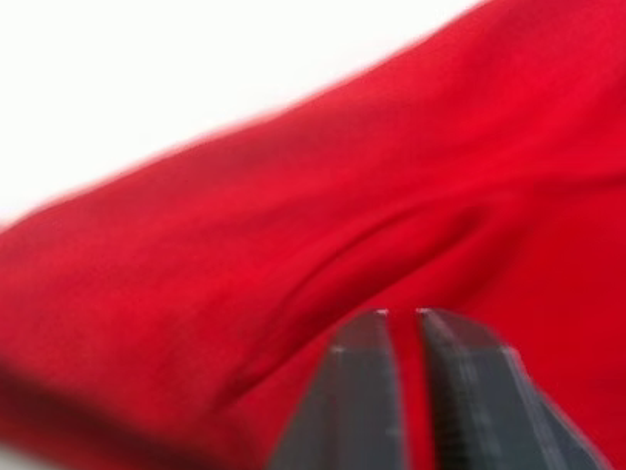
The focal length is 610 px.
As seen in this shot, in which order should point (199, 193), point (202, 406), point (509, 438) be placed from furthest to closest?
1. point (199, 193)
2. point (202, 406)
3. point (509, 438)

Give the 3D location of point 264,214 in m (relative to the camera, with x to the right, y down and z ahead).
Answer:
(-0.011, -0.004, 0.136)

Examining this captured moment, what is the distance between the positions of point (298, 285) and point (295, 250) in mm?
12

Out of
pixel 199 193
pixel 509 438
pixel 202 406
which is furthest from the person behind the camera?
pixel 199 193

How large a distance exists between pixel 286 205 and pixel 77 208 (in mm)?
46

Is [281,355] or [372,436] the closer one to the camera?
[372,436]

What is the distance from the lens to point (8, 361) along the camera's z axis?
10.8cm

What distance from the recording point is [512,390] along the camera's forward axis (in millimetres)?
68

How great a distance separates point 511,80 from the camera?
0.173 metres

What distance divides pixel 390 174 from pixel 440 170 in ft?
0.041

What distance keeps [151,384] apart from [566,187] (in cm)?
10.4

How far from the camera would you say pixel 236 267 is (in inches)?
4.95

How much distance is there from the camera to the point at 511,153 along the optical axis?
0.504 ft

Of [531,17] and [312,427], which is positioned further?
[531,17]

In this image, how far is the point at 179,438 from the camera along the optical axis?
100 mm

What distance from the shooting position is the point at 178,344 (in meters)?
0.110

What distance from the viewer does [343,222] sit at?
0.136 metres

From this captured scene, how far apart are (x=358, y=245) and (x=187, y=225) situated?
3.7 centimetres

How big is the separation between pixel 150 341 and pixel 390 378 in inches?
2.16

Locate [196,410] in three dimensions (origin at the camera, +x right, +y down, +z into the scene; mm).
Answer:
(-20, 30, 102)

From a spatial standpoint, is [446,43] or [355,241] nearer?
[355,241]

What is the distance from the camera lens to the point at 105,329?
112 millimetres

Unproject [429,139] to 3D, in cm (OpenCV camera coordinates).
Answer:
(3.0, -2.4, 15.5)
